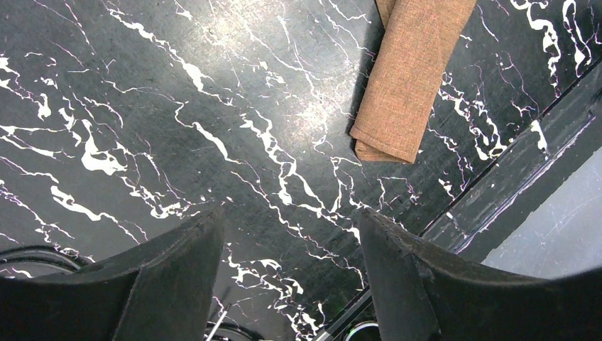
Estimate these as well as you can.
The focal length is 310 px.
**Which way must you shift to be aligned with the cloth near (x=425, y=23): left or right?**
right

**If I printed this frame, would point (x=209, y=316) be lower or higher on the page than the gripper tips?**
lower

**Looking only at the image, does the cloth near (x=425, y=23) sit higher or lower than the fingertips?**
higher

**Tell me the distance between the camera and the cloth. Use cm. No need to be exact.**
30

